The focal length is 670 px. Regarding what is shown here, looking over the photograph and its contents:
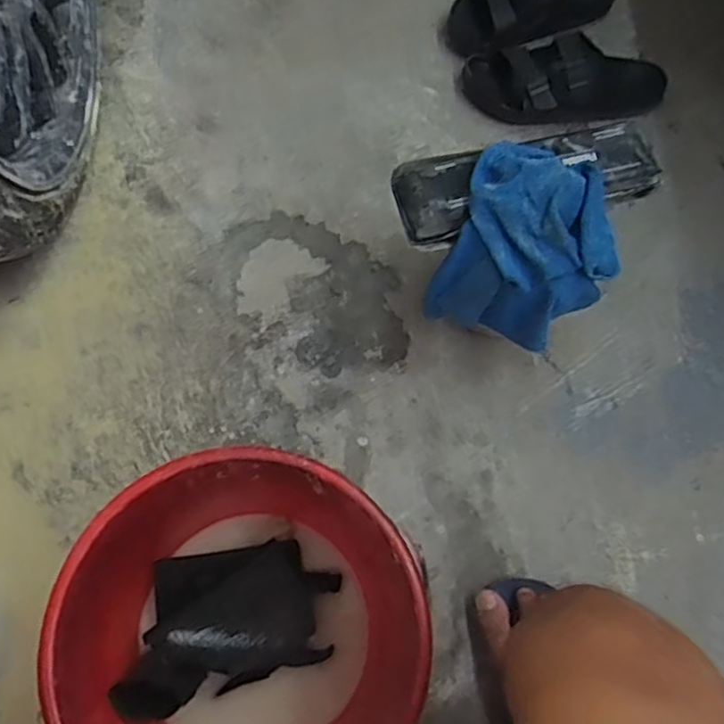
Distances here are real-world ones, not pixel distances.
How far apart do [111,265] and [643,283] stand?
0.68 meters

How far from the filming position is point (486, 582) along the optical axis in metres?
0.75

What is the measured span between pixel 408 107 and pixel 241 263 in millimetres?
348

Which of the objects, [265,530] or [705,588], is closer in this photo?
[265,530]

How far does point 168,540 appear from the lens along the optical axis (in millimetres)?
670

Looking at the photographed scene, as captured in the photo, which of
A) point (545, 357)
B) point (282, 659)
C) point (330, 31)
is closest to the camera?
point (282, 659)

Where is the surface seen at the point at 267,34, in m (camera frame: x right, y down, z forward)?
(-0.149, -0.513, 1.029)

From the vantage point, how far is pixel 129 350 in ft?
2.63

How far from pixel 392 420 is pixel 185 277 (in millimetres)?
319

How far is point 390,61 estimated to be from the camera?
0.99m

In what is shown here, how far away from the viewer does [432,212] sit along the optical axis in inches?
25.90

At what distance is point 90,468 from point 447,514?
406 mm

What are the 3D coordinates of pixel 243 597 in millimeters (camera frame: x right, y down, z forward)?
(-109, 217, 618)

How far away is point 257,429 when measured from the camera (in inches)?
30.65

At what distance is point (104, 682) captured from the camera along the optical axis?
0.53 metres

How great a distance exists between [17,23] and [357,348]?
0.50 m

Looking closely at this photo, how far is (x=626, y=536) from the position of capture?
77.4cm

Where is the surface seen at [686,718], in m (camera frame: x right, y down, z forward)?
(0.129, 0.141, 0.271)

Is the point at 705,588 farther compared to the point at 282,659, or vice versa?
the point at 705,588

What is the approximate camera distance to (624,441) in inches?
32.30

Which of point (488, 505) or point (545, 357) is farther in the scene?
point (545, 357)

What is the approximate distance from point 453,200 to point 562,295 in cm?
14.9

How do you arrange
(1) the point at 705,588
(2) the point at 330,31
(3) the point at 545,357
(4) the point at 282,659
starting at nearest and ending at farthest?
(4) the point at 282,659 < (1) the point at 705,588 < (3) the point at 545,357 < (2) the point at 330,31
